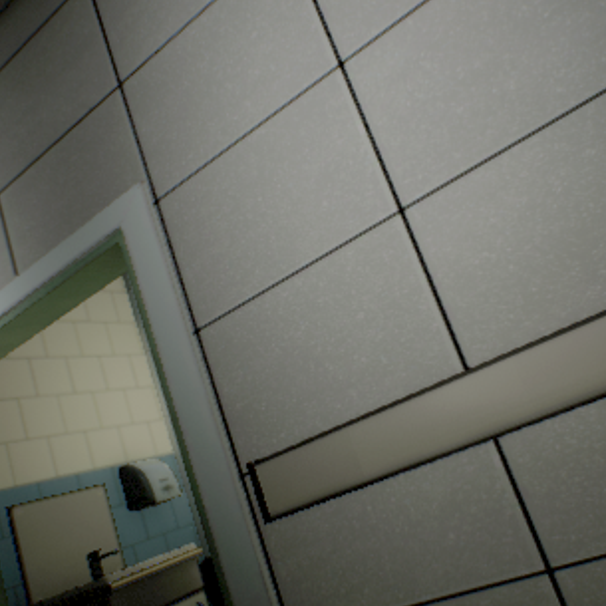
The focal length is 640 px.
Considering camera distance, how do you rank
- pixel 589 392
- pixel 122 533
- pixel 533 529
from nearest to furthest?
pixel 589 392 → pixel 533 529 → pixel 122 533

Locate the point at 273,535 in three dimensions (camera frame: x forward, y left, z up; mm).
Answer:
(1920, 82, -700)

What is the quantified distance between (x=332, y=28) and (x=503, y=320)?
1.00m

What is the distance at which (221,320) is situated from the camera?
207cm

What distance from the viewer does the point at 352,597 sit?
1755 mm

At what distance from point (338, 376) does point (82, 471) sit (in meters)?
2.71

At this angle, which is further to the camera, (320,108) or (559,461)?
(320,108)

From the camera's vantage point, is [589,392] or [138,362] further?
[138,362]

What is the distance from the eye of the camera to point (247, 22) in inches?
81.4

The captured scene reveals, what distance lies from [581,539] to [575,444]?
0.22m

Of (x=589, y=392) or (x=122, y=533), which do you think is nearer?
(x=589, y=392)

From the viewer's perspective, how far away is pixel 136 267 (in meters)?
2.27

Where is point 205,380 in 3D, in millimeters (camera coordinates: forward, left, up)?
(2076, 303, -251)

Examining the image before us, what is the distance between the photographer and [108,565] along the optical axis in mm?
3814

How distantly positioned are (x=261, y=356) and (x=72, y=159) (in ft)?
3.86

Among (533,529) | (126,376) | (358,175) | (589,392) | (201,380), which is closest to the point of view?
(589,392)

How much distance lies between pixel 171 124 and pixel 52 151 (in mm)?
646

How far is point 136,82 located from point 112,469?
2633 millimetres

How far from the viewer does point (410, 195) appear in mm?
1709

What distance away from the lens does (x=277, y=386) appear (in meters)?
1.94

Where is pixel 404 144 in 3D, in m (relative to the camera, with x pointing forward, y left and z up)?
(1.73, -0.28, 0.43)

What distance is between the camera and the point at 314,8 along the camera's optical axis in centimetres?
192

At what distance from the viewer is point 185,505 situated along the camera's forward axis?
4.45 m
